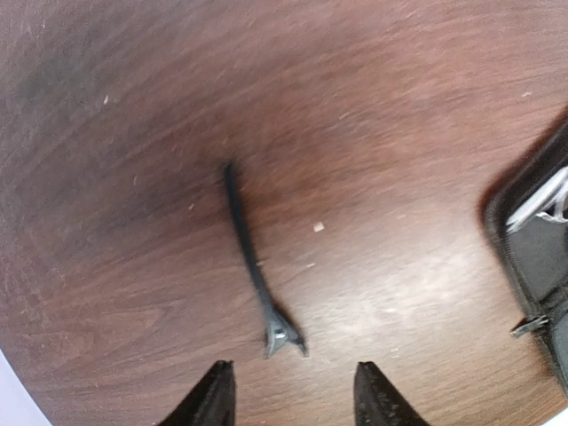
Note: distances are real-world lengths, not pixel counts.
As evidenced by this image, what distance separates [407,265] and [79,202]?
212 mm

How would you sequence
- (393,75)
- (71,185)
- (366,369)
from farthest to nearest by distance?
(71,185) → (393,75) → (366,369)

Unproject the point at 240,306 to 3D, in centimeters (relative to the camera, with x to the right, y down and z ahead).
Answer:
(-3.0, 5.0, 17.0)

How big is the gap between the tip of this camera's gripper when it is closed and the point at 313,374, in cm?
9.6

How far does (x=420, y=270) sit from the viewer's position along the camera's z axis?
0.526 feet

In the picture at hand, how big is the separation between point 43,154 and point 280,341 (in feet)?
0.694

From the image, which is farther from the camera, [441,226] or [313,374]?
[313,374]

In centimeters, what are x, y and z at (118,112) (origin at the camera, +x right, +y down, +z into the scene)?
(-10.6, -6.7, 15.4)

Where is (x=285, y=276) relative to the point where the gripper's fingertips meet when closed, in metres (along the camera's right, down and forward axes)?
(-0.005, -0.022, 0.072)

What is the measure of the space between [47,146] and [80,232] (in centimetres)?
6.9

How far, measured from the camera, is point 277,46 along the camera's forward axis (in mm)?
144

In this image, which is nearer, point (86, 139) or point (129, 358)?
point (86, 139)

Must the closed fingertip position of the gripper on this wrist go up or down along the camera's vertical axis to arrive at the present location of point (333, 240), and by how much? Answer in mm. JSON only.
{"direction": "up", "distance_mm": 43}

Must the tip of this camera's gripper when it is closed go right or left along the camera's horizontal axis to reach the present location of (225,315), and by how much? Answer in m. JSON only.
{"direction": "left", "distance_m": 0.041}

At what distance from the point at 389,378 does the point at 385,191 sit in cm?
12.4

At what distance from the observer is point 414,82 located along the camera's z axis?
14.3 cm

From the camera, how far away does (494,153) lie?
146 mm

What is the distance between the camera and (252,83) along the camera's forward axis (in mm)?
148

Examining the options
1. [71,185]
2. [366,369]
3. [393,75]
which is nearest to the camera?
[366,369]

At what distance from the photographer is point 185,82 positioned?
0.149 meters

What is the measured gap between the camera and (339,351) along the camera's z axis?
17.2 cm

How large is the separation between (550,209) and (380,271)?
0.121 m

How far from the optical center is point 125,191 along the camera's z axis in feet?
0.532

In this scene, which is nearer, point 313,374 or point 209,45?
point 209,45

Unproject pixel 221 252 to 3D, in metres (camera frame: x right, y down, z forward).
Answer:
(-0.039, 0.017, 0.165)

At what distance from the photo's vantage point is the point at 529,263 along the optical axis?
14.8cm

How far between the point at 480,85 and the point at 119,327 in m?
0.283
